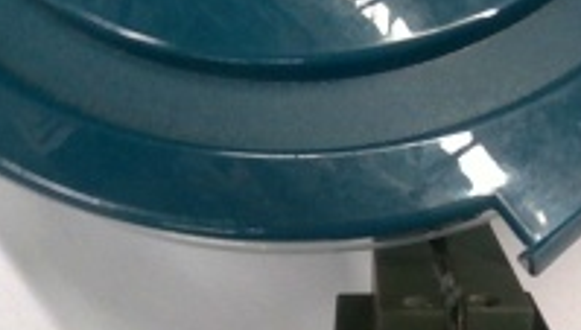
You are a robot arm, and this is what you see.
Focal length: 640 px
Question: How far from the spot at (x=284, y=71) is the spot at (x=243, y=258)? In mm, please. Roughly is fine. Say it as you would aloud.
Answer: sixty-seven millimetres

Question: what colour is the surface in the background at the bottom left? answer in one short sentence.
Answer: it's a whitish, pale grey colour.

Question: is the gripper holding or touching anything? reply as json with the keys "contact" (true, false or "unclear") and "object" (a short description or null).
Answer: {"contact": "unclear", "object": "glossy rounded piece with a raised rim"}

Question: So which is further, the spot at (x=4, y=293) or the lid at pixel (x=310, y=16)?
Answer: the spot at (x=4, y=293)

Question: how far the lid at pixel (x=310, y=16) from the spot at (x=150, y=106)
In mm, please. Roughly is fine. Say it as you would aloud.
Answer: twenty-four millimetres

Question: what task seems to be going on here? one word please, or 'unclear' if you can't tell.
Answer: unclear

